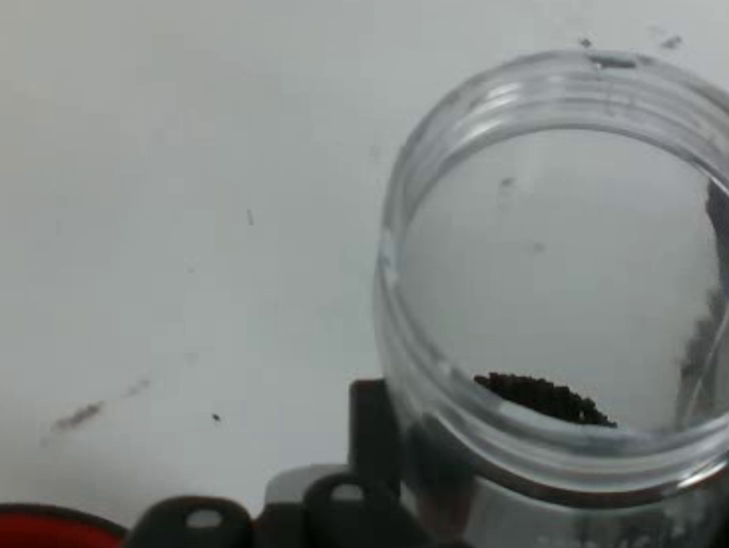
[INFO] depth to the spot at column 108, row 487: 457 mm
[INFO] the spot at column 132, row 120 depth (from camera): 535 mm
[INFO] camera depth of the spot at column 309, row 270: 514 mm
[INFO] how much farther the spot at column 345, row 78 is than the spot at column 30, row 309: 78 mm
